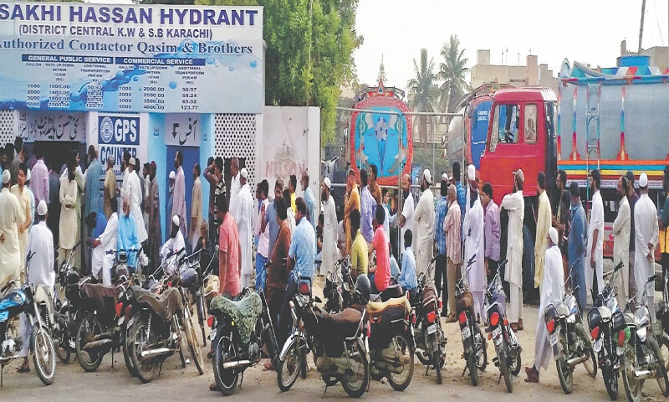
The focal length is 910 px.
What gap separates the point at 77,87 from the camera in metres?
15.9

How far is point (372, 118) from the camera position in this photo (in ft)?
72.4

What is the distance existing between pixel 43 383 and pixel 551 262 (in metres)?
5.01

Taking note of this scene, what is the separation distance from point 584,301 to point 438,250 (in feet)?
6.61

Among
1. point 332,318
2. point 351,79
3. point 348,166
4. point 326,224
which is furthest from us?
point 351,79

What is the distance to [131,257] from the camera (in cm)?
1234

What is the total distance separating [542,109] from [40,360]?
8.70 meters

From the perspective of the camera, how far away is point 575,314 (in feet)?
28.2

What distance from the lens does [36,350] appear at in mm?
8531

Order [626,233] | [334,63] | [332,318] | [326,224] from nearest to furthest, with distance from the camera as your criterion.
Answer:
[332,318]
[626,233]
[326,224]
[334,63]

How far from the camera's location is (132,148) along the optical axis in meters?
16.1

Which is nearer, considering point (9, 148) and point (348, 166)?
point (9, 148)

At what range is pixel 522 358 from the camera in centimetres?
1017

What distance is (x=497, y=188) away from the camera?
1423 centimetres

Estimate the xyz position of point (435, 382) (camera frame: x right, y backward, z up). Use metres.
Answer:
(1.00, -9.05, -1.80)

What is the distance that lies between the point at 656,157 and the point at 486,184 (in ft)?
11.8

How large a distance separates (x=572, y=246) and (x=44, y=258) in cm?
626

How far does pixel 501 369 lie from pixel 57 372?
4456 mm

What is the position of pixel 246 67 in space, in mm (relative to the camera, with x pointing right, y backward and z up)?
(-1559, -16094, 2357)

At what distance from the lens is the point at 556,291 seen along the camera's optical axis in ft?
28.5

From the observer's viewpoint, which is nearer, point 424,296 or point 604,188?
point 424,296

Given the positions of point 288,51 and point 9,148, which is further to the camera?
point 288,51

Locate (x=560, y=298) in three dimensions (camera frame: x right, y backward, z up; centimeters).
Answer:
(216, -868, -93)
